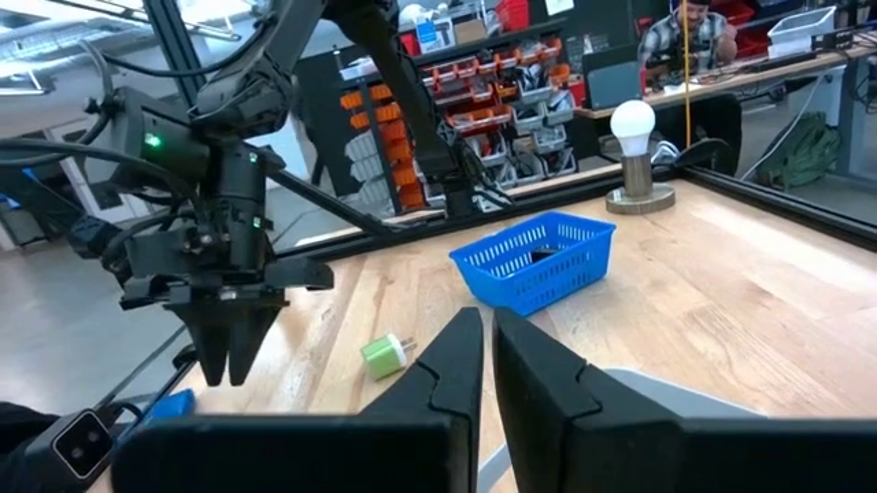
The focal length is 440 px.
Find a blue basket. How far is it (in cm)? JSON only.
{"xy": [518, 285], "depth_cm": 42.9}
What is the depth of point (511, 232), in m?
0.537
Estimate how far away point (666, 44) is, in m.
2.303
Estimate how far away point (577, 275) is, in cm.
46.2
